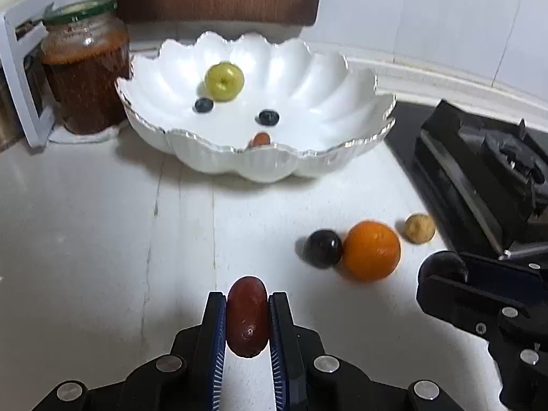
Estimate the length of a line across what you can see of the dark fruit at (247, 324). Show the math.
Physical size ~ 3.1 cm
Edges: (247, 276), (247, 357)
Apparent size = 357 - 276 = 81 px
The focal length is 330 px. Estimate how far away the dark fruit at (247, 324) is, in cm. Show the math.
Distance = focal length * physical size / apparent size = 330 * 3.1 / 81 = 12.6 cm
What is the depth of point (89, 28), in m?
0.259
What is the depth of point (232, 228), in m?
0.261
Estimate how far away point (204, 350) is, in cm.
8.6
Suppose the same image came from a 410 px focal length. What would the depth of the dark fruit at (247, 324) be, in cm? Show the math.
Distance = focal length * physical size / apparent size = 410 * 3.1 / 81 = 15.7 cm
